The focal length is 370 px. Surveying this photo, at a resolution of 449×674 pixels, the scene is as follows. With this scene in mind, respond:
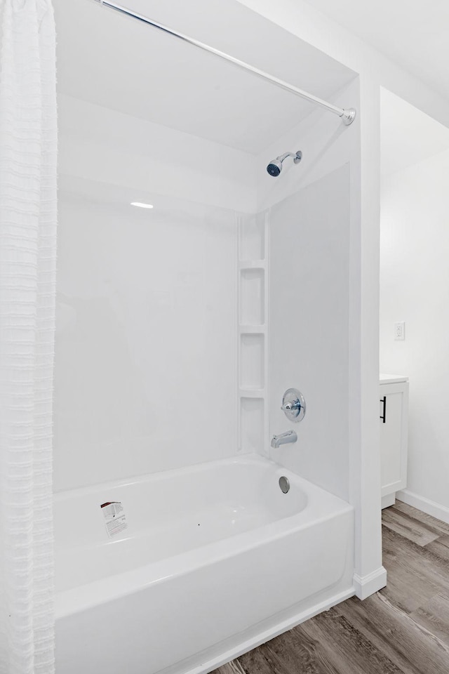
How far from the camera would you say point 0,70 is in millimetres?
927

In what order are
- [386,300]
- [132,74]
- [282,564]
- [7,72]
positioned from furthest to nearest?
[386,300], [132,74], [282,564], [7,72]

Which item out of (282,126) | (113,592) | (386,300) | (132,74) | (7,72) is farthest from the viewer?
(386,300)

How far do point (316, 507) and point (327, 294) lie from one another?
96 cm

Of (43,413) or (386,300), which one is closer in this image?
(43,413)

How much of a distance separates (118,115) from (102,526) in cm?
206

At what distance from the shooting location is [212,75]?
167 centimetres

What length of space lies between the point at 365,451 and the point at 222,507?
0.89 meters

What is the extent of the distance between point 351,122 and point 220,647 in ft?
7.05

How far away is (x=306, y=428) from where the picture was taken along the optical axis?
1.92m

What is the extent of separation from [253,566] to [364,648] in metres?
0.52

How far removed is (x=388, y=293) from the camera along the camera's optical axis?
2.64 meters

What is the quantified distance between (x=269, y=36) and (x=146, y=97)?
2.20 feet

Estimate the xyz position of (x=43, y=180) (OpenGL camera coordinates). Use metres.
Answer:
(-0.47, 0.40, -0.96)

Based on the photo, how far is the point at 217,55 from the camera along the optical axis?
129 centimetres

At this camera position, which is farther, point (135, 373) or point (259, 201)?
point (259, 201)

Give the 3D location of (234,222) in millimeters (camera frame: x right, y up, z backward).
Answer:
(62, 695, -2256)

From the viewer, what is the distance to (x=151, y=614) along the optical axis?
113 cm

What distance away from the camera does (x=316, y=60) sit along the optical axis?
1.54 meters

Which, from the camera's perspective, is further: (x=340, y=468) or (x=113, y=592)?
(x=340, y=468)

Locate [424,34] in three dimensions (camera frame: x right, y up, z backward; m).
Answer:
(0.85, 1.27, -1.57)

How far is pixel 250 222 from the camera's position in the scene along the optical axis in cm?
231

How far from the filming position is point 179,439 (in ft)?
6.86
